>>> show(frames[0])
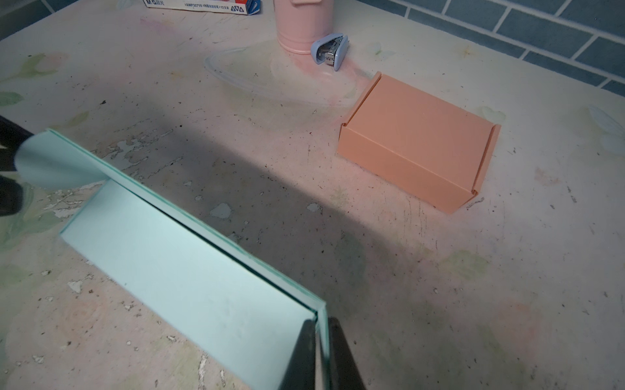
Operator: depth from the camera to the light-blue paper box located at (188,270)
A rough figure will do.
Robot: ~11 cm
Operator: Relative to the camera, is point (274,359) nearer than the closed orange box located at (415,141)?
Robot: Yes
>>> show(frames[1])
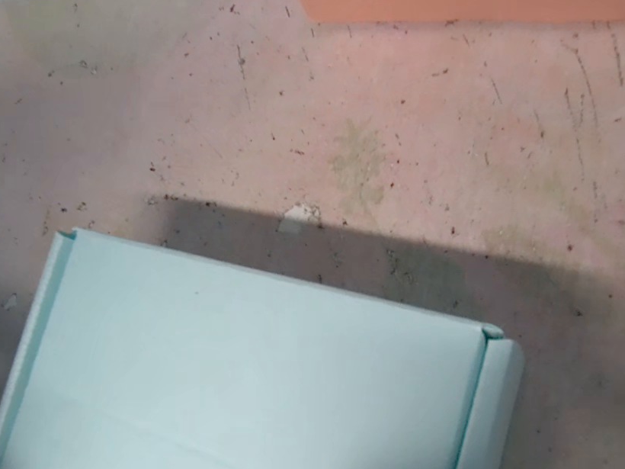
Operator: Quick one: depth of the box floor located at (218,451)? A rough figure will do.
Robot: ~14 cm
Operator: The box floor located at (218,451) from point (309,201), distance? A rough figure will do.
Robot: ~9 cm
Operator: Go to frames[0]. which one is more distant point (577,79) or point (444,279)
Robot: Point (577,79)
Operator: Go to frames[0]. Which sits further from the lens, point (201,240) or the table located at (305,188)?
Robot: The table located at (305,188)
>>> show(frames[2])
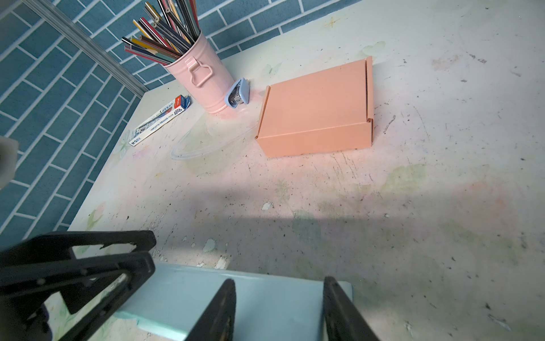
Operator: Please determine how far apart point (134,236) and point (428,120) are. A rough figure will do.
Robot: ~34 cm
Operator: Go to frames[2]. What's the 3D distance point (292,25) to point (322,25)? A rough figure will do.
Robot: ~10 cm
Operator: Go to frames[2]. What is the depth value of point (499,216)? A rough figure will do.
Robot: ~17 cm
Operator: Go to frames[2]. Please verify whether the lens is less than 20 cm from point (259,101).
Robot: No
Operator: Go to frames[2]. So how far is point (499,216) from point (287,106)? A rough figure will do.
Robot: ~24 cm
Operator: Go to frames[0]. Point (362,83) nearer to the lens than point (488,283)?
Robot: No
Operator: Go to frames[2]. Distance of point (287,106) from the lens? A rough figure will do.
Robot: ~27 cm
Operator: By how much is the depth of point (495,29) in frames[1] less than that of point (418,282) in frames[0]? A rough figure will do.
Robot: 3 cm
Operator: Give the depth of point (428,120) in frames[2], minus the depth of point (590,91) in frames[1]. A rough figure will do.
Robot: 7 cm
